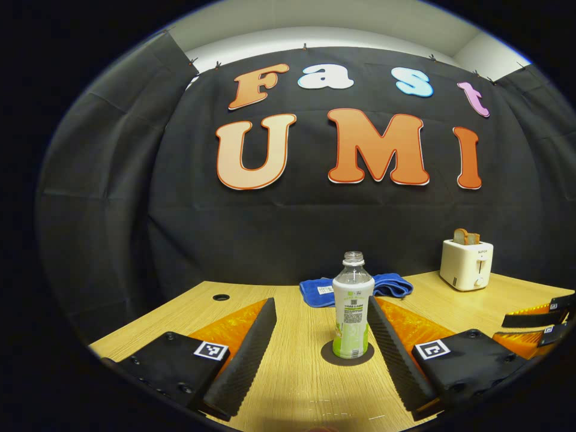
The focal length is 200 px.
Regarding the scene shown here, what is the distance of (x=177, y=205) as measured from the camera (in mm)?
655

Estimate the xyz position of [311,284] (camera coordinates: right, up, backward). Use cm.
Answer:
(6.5, -24.0, -55.3)

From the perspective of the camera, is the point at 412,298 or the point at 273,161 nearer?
the point at 412,298

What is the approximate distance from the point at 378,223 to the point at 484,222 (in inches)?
19.98

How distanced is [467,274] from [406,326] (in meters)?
0.506

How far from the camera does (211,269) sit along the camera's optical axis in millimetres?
642

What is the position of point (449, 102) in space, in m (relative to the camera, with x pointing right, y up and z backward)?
(0.674, 0.590, -0.461)

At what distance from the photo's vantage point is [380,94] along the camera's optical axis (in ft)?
1.813

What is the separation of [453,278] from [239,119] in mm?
985

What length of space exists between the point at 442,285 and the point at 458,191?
0.397 metres

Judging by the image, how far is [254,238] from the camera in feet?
2.003

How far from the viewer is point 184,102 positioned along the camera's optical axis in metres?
0.728

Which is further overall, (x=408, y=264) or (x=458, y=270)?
(x=408, y=264)

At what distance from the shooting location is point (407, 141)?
510 mm

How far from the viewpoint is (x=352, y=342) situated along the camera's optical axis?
0.216 metres

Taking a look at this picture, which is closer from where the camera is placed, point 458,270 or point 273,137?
point 458,270

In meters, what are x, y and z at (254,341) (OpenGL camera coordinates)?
(-0.023, -0.081, -0.087)

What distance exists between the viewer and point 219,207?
24.64 inches

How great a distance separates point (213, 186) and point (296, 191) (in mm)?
295

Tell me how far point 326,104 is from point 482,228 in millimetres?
844

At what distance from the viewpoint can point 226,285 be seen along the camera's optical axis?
0.608m
